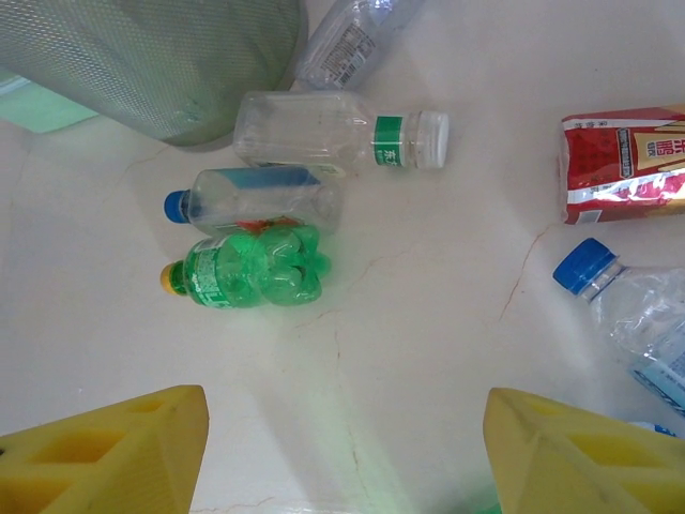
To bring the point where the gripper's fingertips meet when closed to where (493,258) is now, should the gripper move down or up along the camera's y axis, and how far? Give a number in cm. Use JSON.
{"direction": "up", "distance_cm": 3.3}

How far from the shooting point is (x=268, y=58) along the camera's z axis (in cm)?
35.8

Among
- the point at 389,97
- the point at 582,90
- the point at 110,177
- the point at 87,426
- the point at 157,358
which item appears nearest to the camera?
the point at 87,426

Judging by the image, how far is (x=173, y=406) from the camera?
79 millimetres

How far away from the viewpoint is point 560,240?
276mm

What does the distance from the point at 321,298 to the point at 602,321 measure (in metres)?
0.194

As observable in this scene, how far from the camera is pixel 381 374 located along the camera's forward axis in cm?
30.8

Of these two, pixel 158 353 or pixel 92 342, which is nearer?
pixel 158 353

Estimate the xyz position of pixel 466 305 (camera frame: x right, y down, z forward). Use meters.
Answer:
(0.087, 0.034, 0.292)

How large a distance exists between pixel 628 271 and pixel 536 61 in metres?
0.171

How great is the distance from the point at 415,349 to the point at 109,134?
0.439 m

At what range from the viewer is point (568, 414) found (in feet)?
0.252

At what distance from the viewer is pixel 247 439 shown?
1.126ft

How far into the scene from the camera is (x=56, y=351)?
0.463m

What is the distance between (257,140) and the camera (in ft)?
1.076

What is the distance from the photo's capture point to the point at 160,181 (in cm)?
44.6

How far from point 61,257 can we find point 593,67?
559 millimetres

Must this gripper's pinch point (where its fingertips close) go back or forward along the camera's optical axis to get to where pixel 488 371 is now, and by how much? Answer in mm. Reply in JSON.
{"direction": "forward", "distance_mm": 185}

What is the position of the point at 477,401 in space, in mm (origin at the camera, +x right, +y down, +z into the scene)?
(91, 95, 278)

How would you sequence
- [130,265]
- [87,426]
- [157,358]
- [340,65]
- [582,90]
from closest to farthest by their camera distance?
1. [87,426]
2. [582,90]
3. [340,65]
4. [157,358]
5. [130,265]

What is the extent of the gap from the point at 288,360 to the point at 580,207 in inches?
9.25

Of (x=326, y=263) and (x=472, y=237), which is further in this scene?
(x=326, y=263)

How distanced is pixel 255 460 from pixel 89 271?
288 millimetres

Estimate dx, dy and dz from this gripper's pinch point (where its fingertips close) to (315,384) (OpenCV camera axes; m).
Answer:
(-0.021, 0.066, 0.234)

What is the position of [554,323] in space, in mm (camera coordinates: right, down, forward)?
(137, 43, 268)

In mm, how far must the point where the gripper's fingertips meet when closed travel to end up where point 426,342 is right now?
215

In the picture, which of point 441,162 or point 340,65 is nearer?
point 441,162
